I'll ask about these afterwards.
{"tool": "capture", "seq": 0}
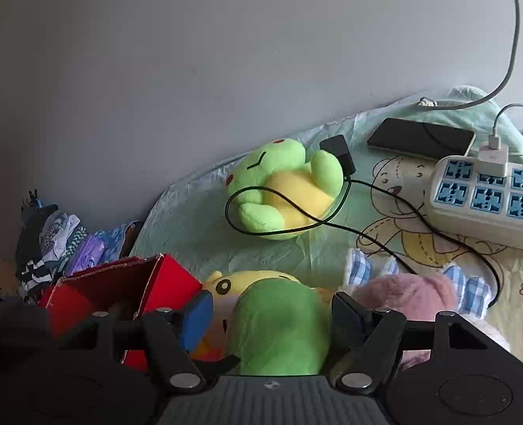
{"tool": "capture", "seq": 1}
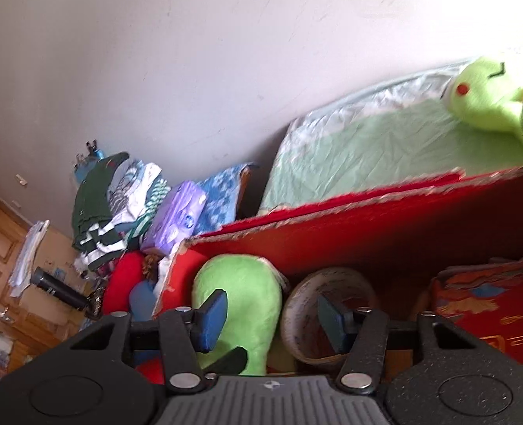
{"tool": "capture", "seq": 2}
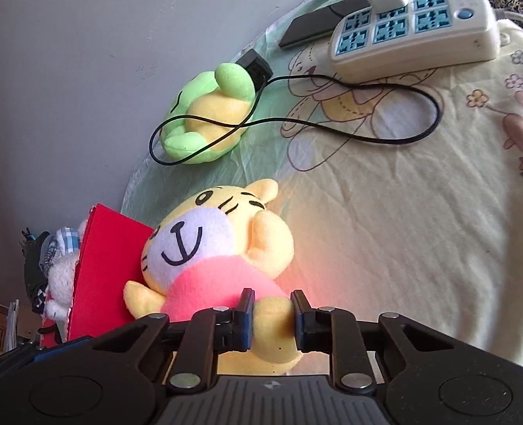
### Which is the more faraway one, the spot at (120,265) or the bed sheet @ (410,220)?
The spot at (120,265)

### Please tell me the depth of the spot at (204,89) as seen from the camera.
39.5cm

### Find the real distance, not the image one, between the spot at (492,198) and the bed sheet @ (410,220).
5.8cm

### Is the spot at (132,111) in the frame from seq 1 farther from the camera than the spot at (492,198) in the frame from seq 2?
Yep

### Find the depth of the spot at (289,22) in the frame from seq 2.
42.3cm

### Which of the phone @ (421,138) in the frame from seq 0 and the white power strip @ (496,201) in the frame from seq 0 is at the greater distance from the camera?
The phone

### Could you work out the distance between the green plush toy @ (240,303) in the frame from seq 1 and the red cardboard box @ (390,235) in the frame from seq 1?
12.3cm

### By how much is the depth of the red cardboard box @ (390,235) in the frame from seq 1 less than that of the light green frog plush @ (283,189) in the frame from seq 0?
18.4cm

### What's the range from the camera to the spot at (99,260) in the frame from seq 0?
72.3cm

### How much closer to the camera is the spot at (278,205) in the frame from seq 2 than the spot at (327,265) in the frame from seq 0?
6.6cm

